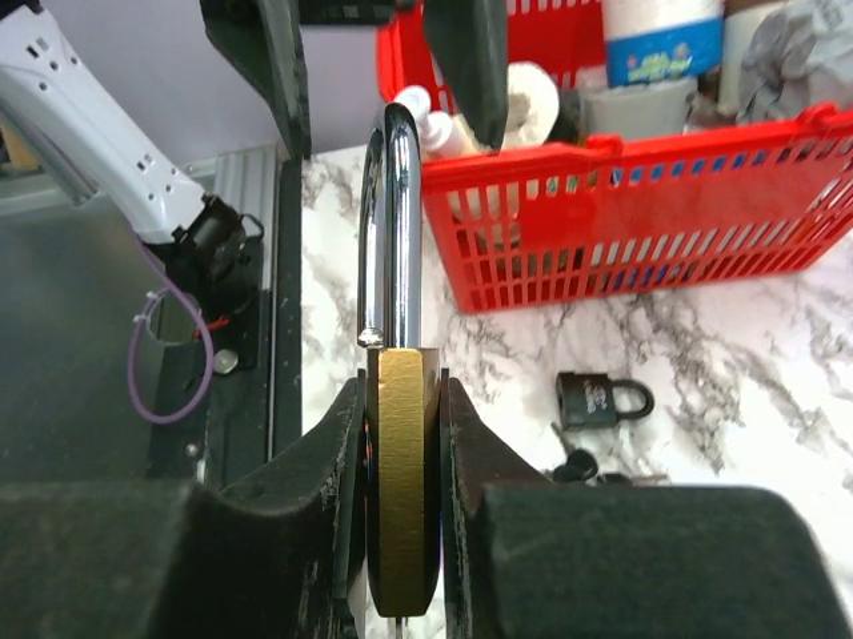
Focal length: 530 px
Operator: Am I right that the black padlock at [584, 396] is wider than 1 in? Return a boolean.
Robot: true
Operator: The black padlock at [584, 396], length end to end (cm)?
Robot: 9.2 cm
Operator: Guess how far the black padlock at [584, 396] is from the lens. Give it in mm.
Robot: 488 mm
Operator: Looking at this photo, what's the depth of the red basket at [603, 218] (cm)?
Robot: 44.4 cm
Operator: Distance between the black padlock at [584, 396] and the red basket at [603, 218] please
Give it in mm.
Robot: 163 mm
